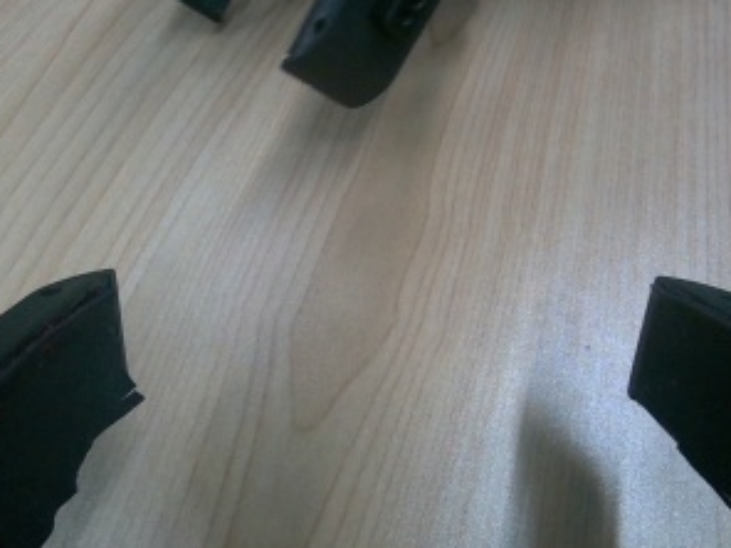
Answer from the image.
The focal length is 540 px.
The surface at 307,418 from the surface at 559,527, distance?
5.3cm

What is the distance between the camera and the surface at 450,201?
14.3cm

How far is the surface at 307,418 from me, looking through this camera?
11.4cm

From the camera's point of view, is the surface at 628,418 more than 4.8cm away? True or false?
True

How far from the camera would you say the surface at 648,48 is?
17.3cm

